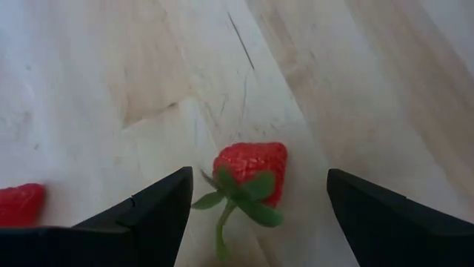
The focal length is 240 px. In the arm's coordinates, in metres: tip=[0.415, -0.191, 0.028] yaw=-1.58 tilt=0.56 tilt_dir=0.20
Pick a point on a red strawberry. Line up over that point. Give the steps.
Red strawberry: pixel (22, 199)
Spot straight below the gripper: (261, 177)
Error right in the picture: about -0.120 m
Error up in the picture: about -0.010 m
Picture right, in the arm's axes = (cos(yaw), sin(yaw)) = (cos(-1.58), sin(-1.58)) = (-0.009, -1.000)
Picture up, in the arm's axes = (-sin(yaw), cos(yaw)) = (1.000, -0.009)
Move = error right * picture right + error up * picture up = -0.120 * (-0.009, -1.000) + (-0.010) * (1.000, -0.009) = (-0.009, 0.120) m
New position = tip + move = (0.415, -0.191) + (-0.009, 0.120) = (0.406, -0.071) m
Length of the move = sqrt((-0.009)^2 + 0.120^2) = 0.120 m
Lined up to begin with (within 0.02 m)? 0.120 >= 0.02, so no
